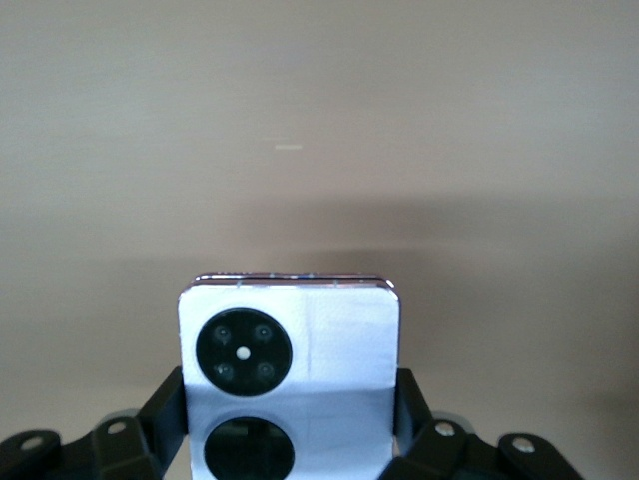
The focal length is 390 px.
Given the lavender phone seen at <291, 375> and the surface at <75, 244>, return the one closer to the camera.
lavender phone seen at <291, 375>
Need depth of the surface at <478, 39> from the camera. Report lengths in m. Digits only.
0.242
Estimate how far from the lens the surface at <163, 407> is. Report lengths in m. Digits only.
0.123
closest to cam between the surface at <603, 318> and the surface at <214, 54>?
surface at <214, 54>
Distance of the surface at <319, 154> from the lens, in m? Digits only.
0.251
